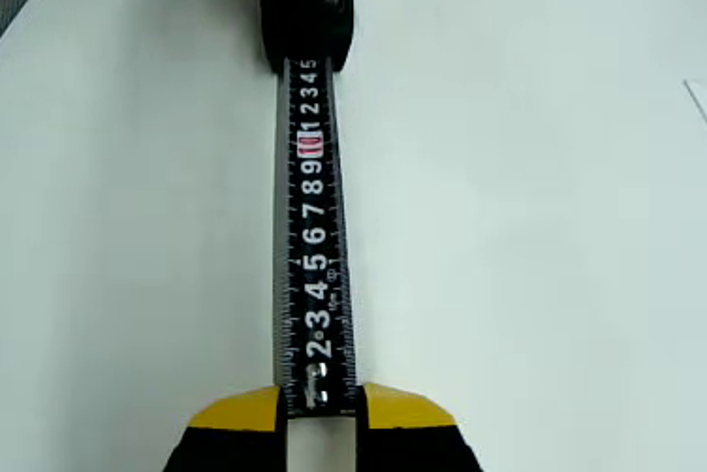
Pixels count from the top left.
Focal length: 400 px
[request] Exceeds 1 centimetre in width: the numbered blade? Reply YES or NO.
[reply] YES
